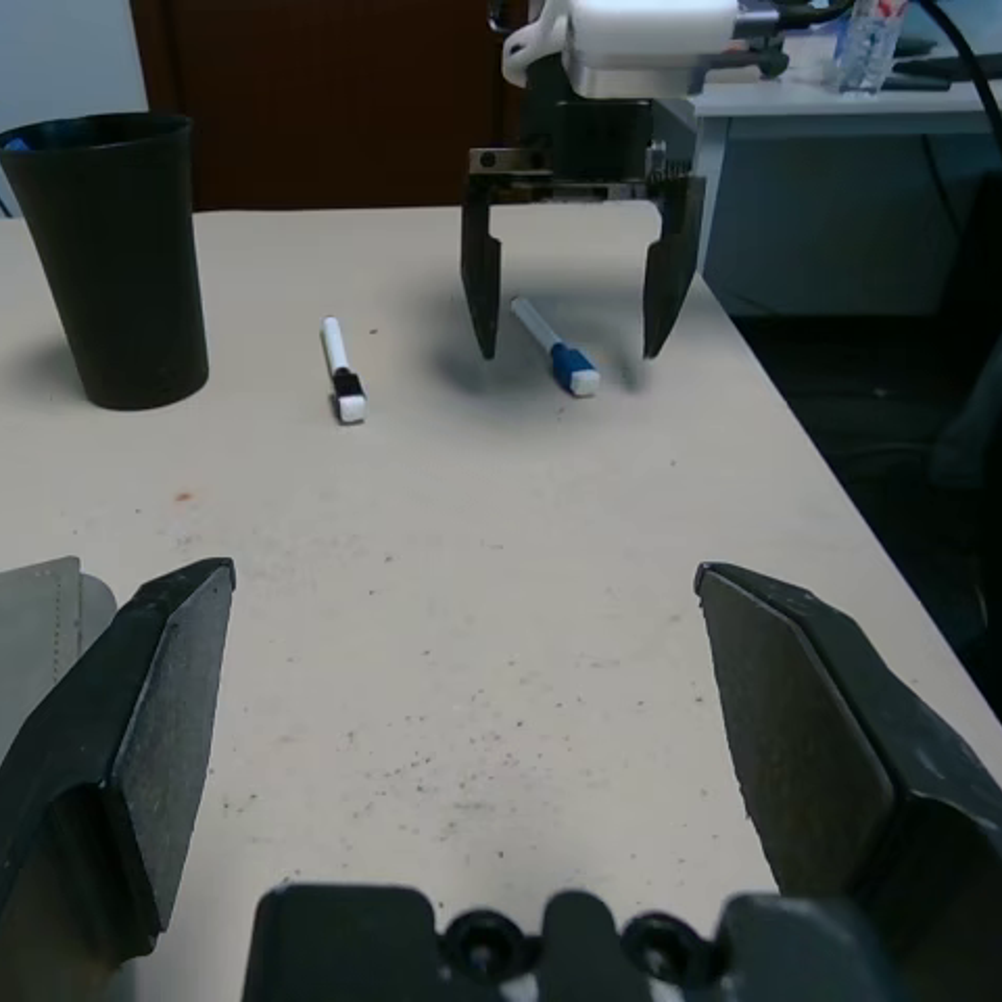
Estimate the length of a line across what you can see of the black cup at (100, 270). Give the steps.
Physical size ≈ 13.0 cm
Edges: (89, 118), (110, 407)
Apparent size = √((110 − 89)² + (407 − 118)²) = 290 px
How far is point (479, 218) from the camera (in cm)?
33.3
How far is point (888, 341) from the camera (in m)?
1.88
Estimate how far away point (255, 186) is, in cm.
196.7
